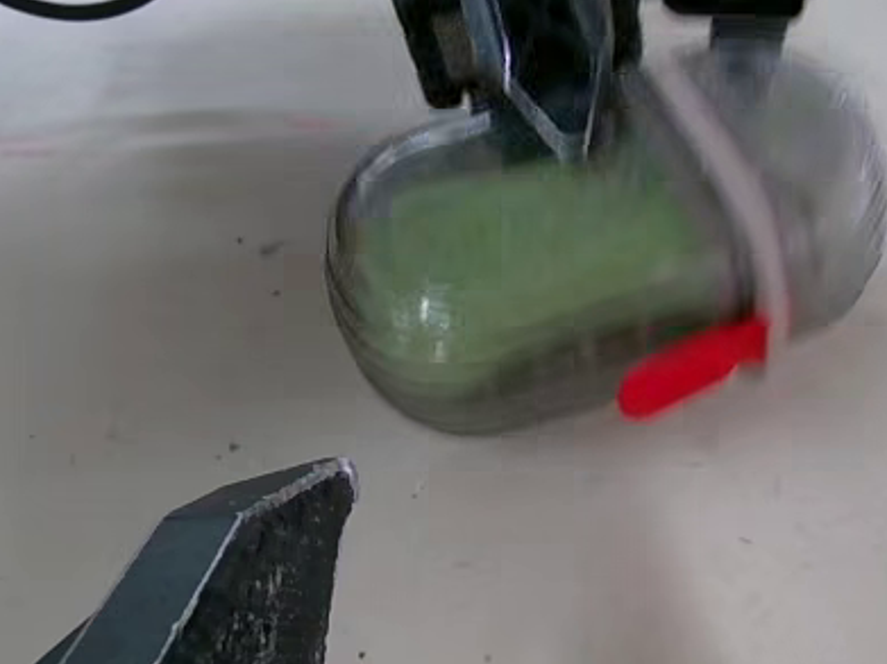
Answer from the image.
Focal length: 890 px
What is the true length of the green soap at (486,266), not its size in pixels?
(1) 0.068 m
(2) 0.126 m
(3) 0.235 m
1
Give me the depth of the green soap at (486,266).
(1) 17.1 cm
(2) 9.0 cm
1
